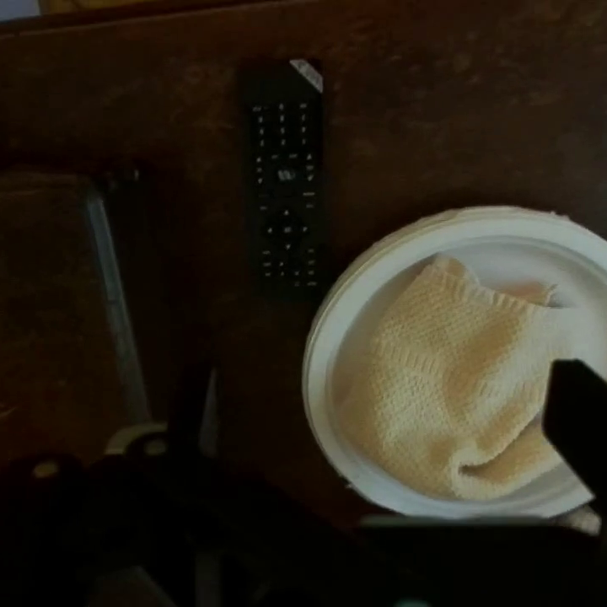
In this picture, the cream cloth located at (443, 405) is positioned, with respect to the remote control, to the right.
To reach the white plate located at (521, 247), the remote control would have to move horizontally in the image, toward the right.
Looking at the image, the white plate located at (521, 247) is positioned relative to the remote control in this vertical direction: down.
